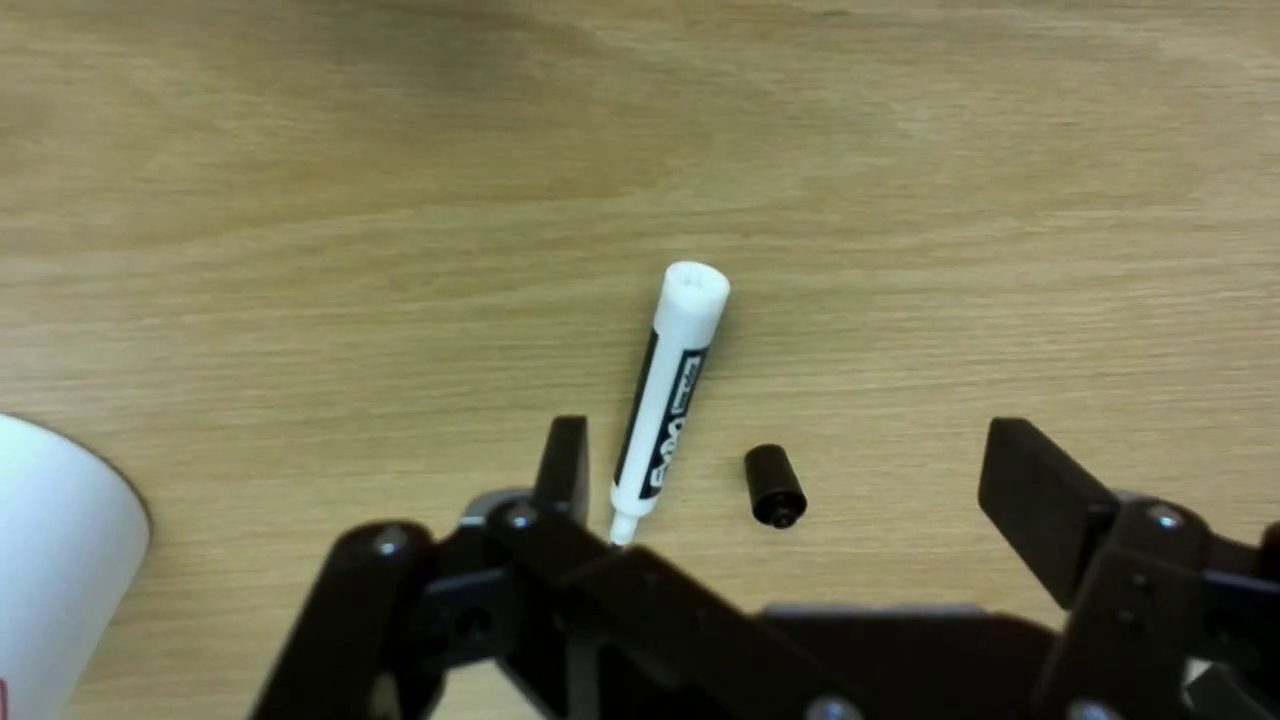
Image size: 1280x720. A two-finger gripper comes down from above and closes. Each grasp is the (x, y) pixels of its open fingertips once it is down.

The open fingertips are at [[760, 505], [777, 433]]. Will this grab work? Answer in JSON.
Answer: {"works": true}

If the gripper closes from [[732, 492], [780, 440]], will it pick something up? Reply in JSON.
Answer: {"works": true}

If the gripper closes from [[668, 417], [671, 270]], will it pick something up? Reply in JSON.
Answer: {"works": false, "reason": "too_narrow"}

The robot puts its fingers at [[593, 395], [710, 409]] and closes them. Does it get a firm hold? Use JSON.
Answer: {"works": true}

